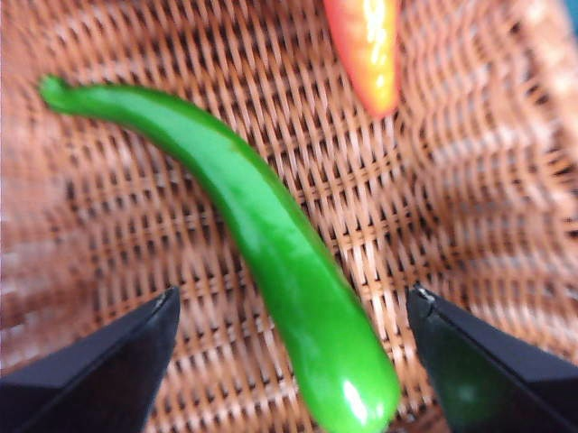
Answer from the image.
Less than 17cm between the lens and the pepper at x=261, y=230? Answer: yes
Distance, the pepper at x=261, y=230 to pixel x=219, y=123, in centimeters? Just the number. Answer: 4.2
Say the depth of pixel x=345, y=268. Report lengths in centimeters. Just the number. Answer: 15.8
